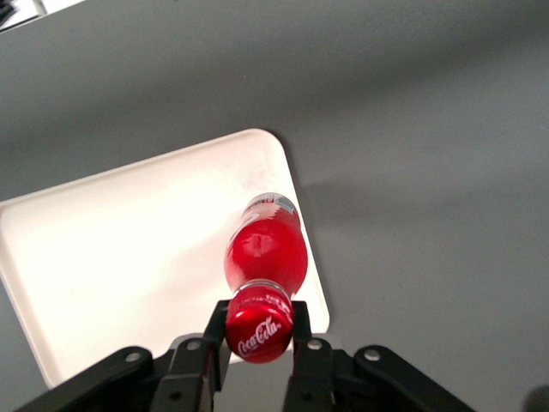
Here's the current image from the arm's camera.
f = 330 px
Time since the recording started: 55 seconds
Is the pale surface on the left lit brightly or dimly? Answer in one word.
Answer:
Brightly
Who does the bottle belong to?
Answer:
The photo can't show that.
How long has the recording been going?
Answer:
55 seconds
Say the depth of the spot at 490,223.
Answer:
approximately 38.2cm
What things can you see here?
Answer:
A red Coca-Cola bottle, a pale tray and black gripper fingers on a grey surface.
